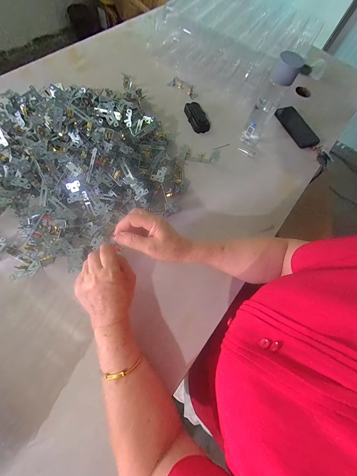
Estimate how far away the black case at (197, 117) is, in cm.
56.4
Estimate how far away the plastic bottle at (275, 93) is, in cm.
47.6
